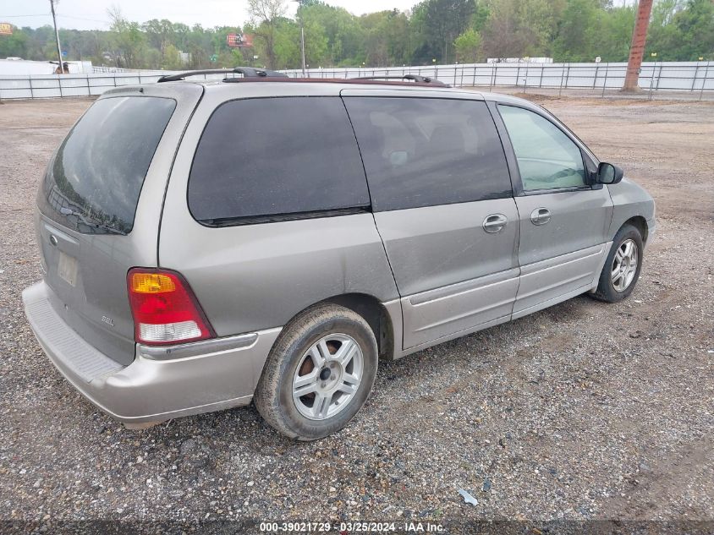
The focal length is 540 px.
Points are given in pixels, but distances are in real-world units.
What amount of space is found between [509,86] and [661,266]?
4931 centimetres

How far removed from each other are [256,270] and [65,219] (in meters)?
1.05

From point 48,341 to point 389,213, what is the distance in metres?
1.91

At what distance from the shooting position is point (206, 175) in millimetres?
2353

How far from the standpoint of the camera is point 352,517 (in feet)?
7.77

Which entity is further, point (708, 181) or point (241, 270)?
point (708, 181)

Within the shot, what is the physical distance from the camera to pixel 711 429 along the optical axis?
3015 mm

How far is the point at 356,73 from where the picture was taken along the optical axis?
5294 centimetres

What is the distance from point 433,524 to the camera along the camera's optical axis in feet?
7.70

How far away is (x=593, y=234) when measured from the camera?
4181mm

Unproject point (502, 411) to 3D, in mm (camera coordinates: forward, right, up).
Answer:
(3165, 855, -847)

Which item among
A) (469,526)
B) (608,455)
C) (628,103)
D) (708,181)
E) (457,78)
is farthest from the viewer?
(457,78)

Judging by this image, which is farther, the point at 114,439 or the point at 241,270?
the point at 114,439

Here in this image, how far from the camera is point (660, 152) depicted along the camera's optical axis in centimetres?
1405

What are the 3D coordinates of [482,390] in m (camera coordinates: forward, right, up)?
(3.39, 0.79, -0.77)

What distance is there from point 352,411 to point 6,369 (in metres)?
2.32

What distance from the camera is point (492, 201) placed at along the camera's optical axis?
11.1 feet

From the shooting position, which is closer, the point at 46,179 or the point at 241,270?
the point at 241,270

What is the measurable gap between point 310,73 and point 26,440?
52.7 meters

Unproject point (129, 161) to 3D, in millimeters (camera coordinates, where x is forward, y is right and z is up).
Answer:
(2446, -1039, 482)

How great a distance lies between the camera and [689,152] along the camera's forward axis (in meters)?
14.0

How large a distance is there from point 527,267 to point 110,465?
2770 millimetres

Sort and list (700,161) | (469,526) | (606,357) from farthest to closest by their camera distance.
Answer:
(700,161)
(606,357)
(469,526)
